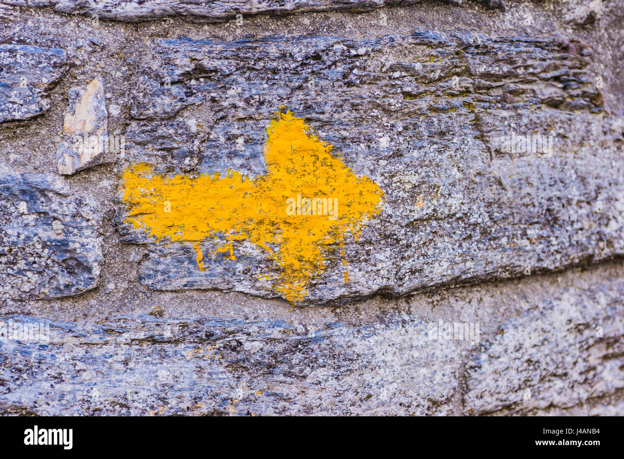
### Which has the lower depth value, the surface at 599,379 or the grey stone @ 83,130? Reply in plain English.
Measured from the camera, the closer of the surface at 599,379 and the grey stone @ 83,130 is the grey stone @ 83,130.

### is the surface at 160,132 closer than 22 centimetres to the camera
No

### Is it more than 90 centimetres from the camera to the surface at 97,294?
No

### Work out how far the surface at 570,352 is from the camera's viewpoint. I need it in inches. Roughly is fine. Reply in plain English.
The distance between the lens and the surface at 570,352 is 17 inches.

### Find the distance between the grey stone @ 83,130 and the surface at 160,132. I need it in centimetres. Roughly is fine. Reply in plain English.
The grey stone @ 83,130 and the surface at 160,132 are 6 centimetres apart.

